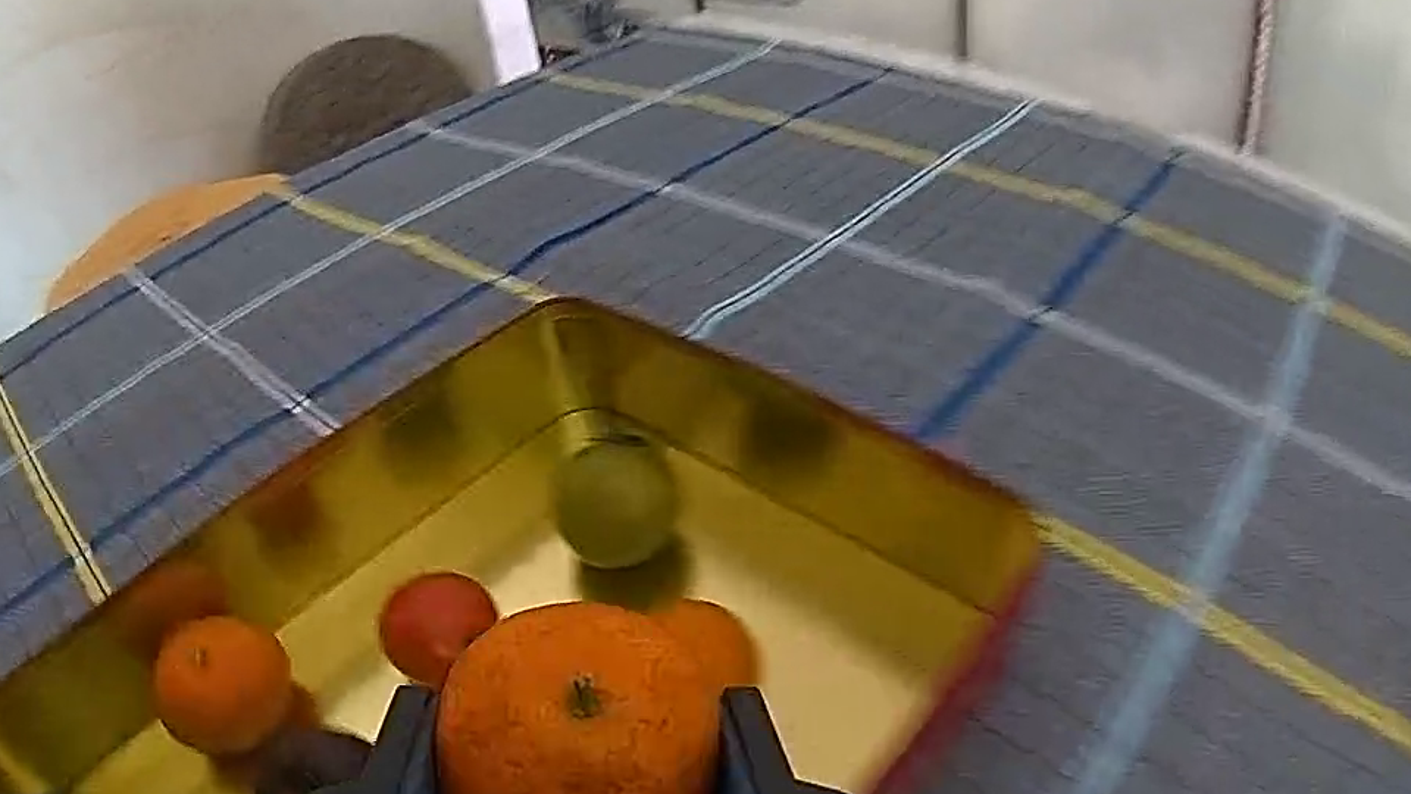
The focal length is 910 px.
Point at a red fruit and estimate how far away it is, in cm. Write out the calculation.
Location: (431, 615)
Edge pixels: (394, 664), (470, 578)
Size in the image = √((470 - 394)² + (664 - 578)²) = 115 px
True size ≈ 3.1 cm
Distance from the camera = focal length × true size / size in the image = 910 × 3.1 / 115 = 24.5 cm
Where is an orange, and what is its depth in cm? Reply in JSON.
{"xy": [578, 728], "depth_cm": 9.9}
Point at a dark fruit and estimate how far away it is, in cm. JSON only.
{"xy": [307, 755], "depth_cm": 19.9}
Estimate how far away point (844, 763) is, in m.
0.209
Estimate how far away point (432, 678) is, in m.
0.229
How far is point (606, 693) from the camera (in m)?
0.103
